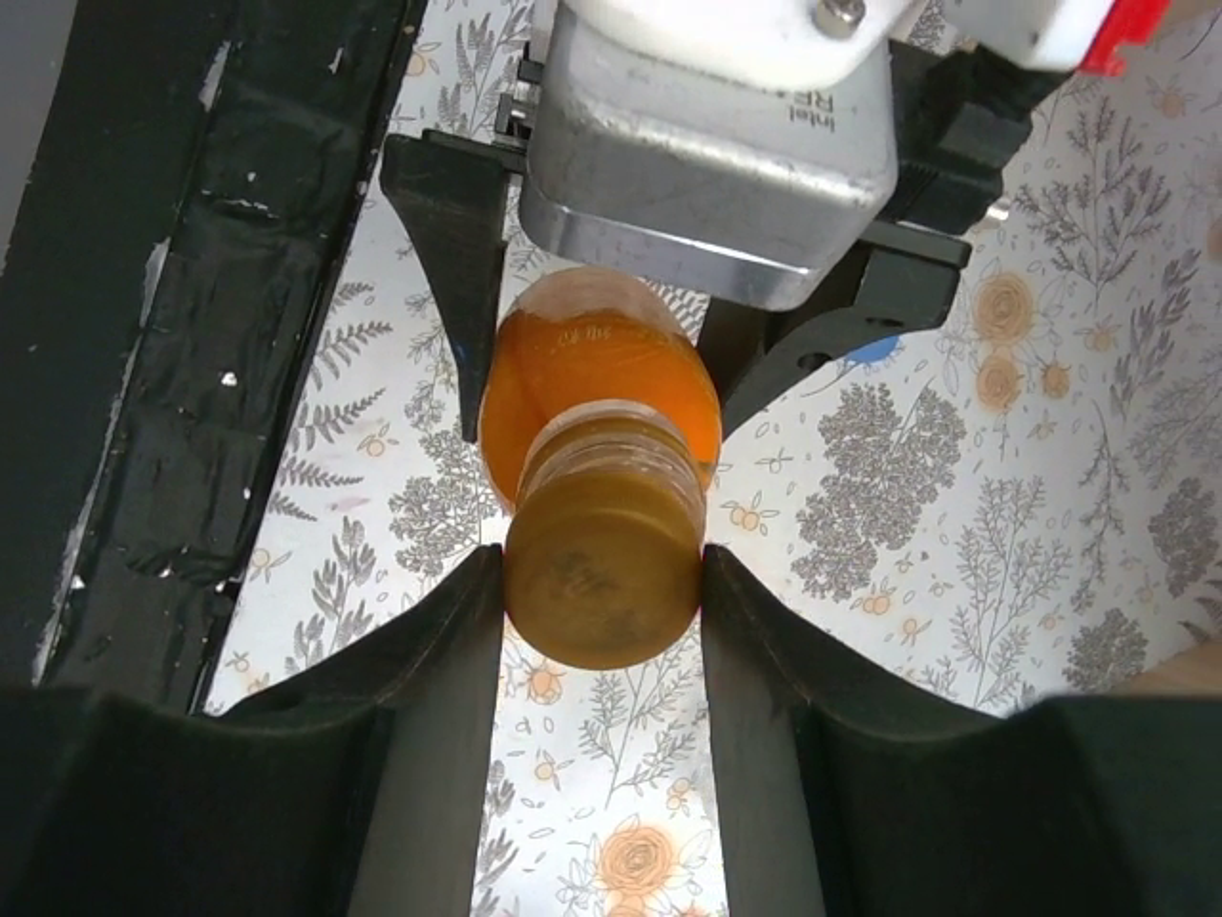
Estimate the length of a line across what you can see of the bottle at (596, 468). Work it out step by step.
Real size ≈ 5.5 cm
Opposite edges: (487, 468), (715, 468)
Size in pixels = 715 - 487 = 228 px
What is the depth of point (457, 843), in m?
0.101
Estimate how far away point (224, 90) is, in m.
0.320
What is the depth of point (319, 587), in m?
0.353
